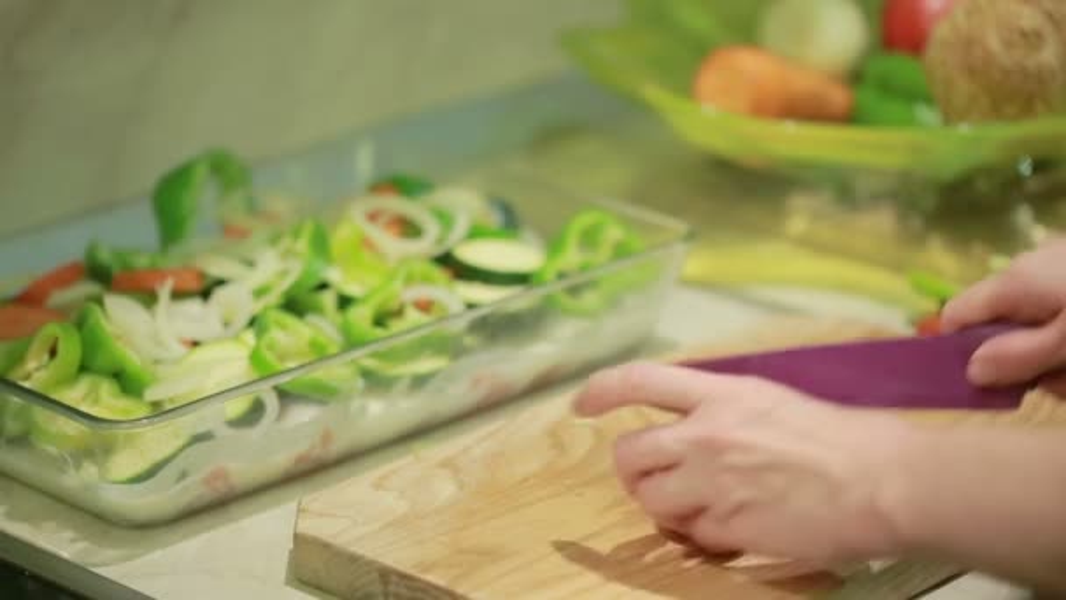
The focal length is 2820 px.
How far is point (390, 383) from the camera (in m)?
1.558
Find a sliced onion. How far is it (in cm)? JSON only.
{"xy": [391, 239], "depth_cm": 169.6}
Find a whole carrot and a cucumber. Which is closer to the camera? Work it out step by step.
Whole carrot: pixel (768, 86), depth ≈ 190.6 cm
Cucumber: pixel (497, 260), depth ≈ 168.1 cm
Comparison: 168.1 < 190.6
Answer: cucumber
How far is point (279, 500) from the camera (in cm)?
153.2
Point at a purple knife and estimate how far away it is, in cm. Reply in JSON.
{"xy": [881, 371], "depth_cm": 155.0}
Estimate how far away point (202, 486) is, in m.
1.499
